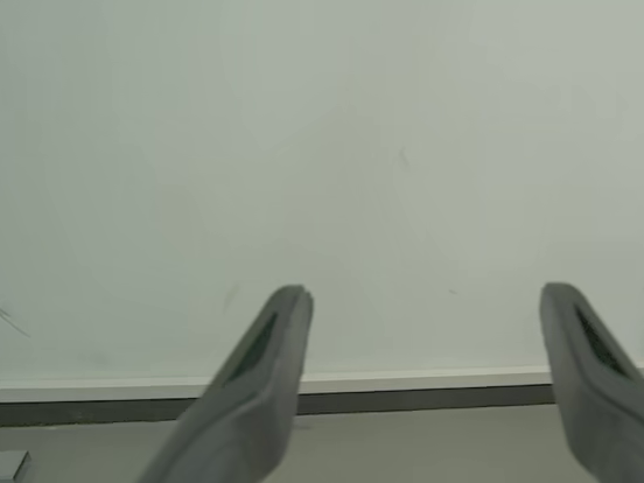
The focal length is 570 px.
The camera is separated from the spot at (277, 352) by 0.09 metres.
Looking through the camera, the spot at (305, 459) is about 0.74 metres away.
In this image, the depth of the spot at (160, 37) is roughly 0.59 metres.
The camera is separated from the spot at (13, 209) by 0.67 metres.
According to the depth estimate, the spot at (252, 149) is 0.64 metres from the camera.
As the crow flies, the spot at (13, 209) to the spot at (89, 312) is 0.14 metres.
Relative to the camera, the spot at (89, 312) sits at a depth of 0.73 metres.
